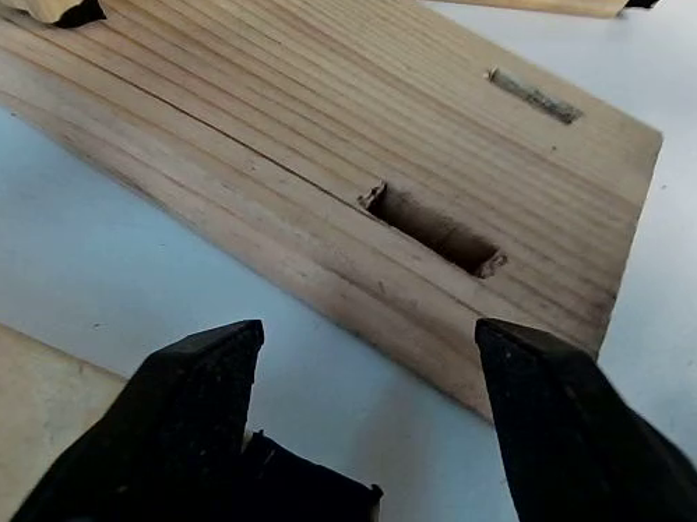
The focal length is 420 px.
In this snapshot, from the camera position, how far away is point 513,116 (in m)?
0.158

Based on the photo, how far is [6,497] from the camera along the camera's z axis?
0.243 feet

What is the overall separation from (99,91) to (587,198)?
0.487 ft

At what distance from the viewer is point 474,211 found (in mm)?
123

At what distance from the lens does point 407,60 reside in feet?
0.548

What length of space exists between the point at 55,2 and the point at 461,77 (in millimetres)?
132

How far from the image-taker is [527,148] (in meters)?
0.147

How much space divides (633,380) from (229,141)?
0.465 feet

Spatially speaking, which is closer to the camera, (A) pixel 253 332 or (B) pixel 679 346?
(A) pixel 253 332

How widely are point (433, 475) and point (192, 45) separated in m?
0.148

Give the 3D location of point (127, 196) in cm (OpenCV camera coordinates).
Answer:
(-6.7, -1.9, 13.2)

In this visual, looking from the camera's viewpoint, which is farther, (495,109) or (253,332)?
(495,109)

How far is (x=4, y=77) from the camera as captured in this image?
13.3 cm

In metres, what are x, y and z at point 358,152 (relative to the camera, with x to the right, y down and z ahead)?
(0.003, -0.032, 0.130)

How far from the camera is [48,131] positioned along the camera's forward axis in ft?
0.453

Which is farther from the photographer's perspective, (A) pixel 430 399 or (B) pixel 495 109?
(B) pixel 495 109

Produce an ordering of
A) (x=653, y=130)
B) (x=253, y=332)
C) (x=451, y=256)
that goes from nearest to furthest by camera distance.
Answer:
(x=253, y=332)
(x=451, y=256)
(x=653, y=130)

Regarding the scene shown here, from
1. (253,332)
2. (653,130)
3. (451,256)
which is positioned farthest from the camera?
(653,130)

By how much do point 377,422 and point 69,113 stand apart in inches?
4.85

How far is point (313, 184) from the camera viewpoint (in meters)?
0.118

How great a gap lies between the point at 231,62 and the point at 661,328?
0.558 feet

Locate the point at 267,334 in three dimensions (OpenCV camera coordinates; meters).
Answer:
(-0.022, 0.020, 0.113)

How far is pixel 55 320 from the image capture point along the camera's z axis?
0.102 meters
